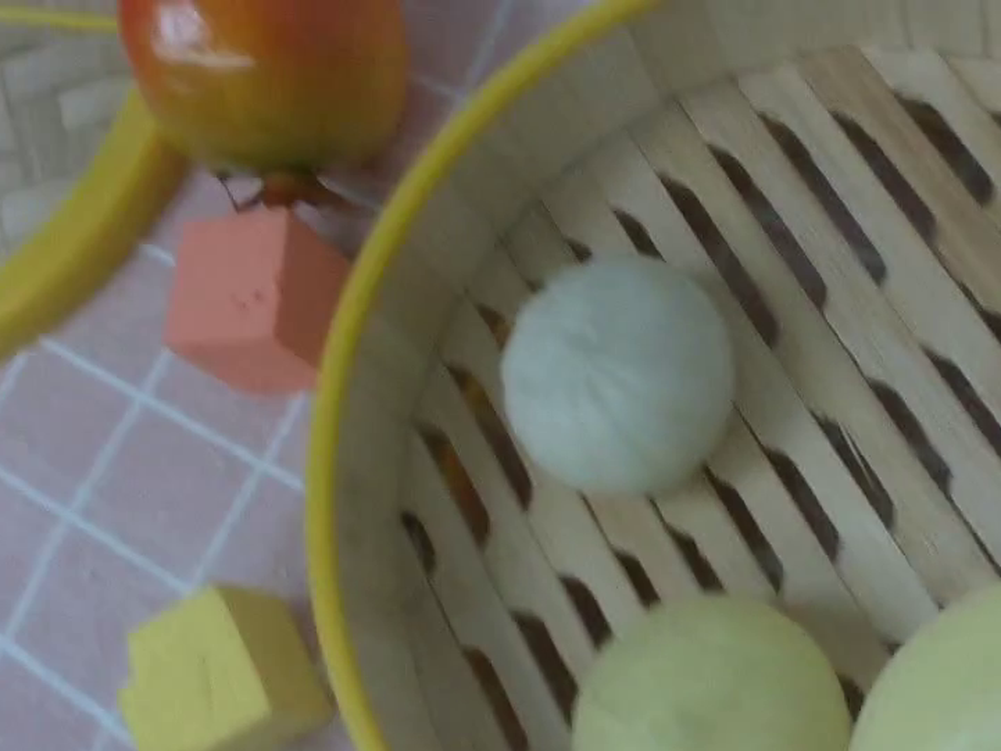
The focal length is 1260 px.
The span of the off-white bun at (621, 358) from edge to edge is 5 centimeters.
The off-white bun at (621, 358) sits 28 centimeters from the camera.
